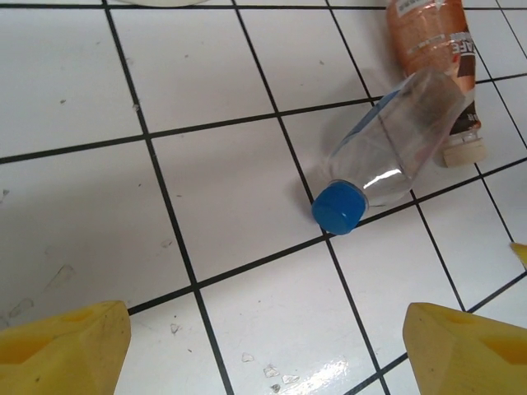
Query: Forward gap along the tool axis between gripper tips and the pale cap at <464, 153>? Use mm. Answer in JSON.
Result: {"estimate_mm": 208}
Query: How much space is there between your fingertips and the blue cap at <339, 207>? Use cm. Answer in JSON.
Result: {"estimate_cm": 12.0}
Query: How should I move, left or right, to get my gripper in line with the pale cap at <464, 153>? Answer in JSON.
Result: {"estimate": "right"}
